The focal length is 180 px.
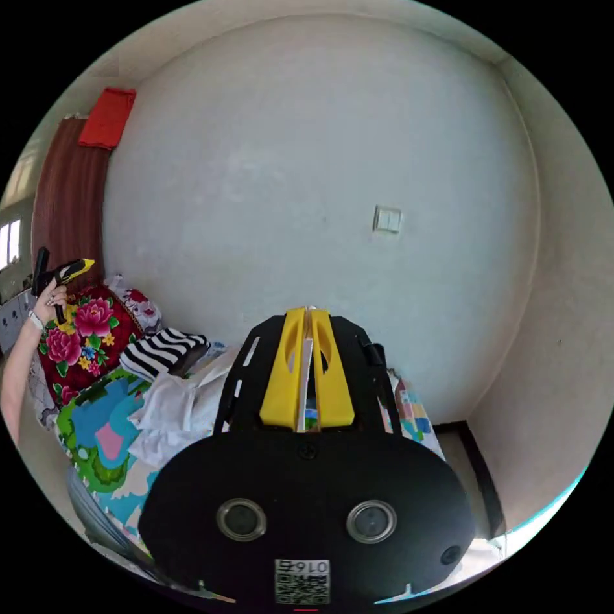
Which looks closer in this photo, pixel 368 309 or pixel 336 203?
pixel 336 203

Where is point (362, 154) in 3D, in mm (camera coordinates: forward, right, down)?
(636, 247, -689)

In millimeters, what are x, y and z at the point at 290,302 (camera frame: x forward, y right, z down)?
(902, -81, -23)

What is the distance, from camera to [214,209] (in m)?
0.785

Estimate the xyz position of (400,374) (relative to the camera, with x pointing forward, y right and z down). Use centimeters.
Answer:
(97.1, 56.3, 40.3)

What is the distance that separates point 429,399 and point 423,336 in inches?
22.75

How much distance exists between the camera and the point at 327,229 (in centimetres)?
76.8

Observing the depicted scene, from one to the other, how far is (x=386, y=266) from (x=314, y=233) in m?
0.364

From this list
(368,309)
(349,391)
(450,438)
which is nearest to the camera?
(349,391)

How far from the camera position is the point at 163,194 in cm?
77.0

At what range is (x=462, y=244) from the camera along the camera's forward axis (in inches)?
27.87

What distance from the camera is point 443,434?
1137 mm

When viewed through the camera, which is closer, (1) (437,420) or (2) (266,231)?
(2) (266,231)

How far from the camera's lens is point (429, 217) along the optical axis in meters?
0.694

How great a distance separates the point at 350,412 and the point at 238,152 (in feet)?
3.509

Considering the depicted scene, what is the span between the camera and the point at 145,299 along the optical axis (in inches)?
36.56

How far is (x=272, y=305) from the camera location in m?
0.919

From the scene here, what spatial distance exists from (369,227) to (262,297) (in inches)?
24.14

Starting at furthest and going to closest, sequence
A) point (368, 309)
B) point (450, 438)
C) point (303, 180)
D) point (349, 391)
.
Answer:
1. point (450, 438)
2. point (368, 309)
3. point (303, 180)
4. point (349, 391)

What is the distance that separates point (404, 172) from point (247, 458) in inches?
39.87

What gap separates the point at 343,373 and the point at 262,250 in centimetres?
84.4

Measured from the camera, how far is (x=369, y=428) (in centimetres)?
5.3

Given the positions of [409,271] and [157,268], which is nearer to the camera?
[409,271]
